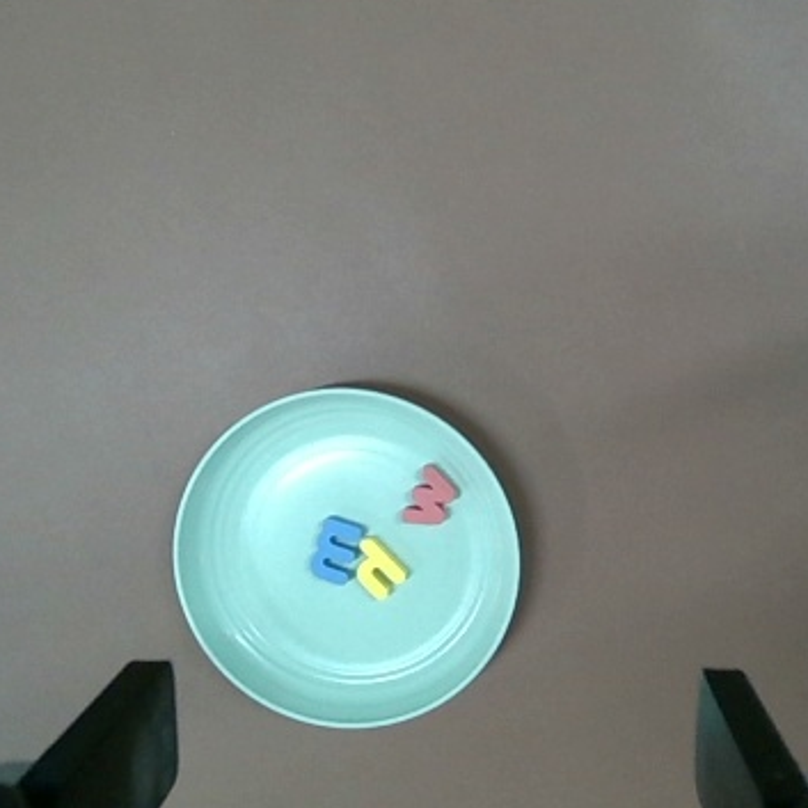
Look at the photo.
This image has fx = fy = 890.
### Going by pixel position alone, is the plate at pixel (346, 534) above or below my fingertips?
Above

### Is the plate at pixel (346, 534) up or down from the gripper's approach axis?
Down

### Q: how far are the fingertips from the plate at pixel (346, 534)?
Around 363 mm

